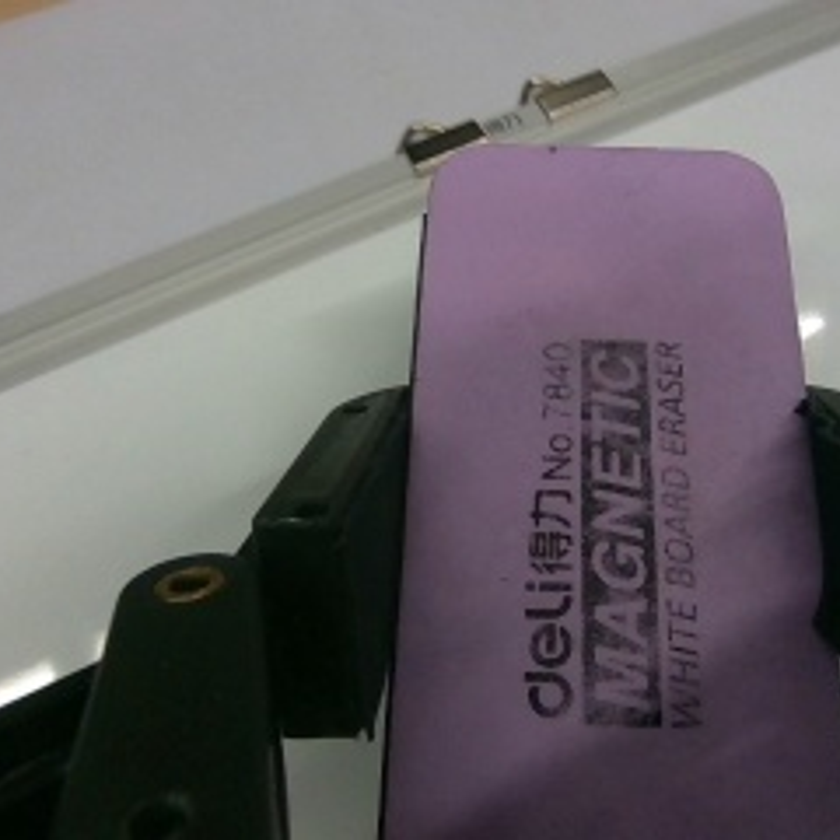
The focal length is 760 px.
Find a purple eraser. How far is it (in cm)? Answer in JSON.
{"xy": [617, 673], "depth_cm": 7.7}
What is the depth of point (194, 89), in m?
0.20
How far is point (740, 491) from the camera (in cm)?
8.4
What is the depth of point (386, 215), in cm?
16.7
